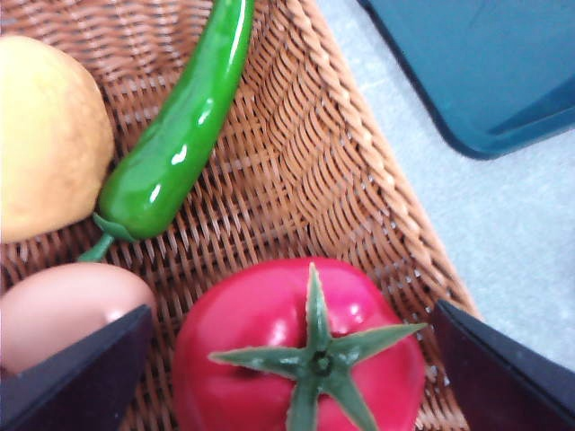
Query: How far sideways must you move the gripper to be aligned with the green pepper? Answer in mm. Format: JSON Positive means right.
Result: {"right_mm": -53}
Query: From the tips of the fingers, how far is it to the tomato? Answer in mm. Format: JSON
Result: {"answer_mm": 10}
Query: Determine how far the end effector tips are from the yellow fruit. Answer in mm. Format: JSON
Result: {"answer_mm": 119}
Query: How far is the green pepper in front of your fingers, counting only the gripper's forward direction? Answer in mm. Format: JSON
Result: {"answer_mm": 83}
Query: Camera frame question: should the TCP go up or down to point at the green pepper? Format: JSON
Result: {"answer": "up"}
